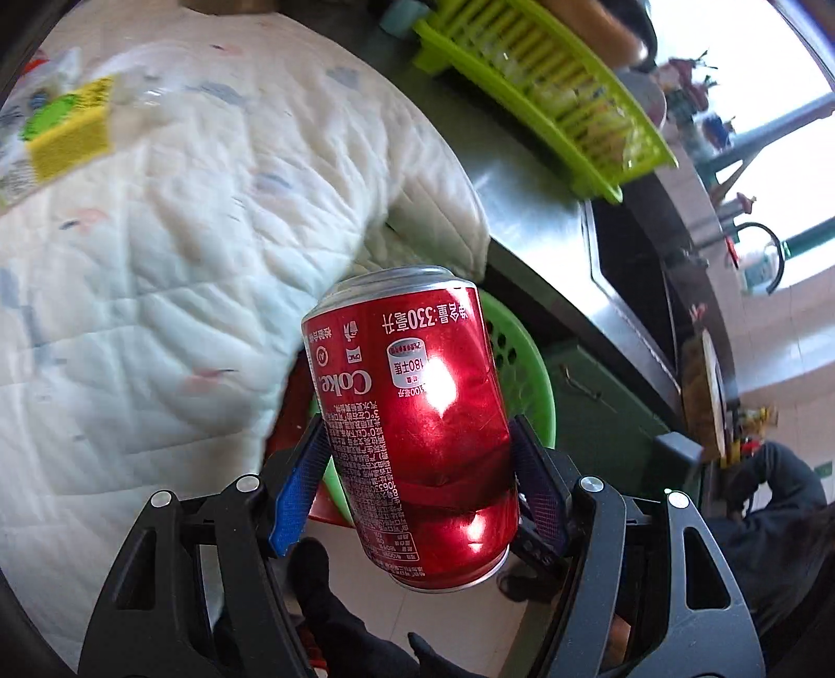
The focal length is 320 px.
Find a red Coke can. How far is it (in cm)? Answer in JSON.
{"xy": [418, 418], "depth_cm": 8.6}
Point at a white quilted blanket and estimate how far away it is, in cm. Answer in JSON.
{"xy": [157, 261], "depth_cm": 12.1}
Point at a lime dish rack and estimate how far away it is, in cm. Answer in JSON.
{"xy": [548, 89], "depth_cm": 29.8}
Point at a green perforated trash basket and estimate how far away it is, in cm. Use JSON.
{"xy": [522, 365], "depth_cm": 37.1}
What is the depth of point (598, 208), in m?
0.55
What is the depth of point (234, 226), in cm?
14.7
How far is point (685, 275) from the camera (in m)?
0.73
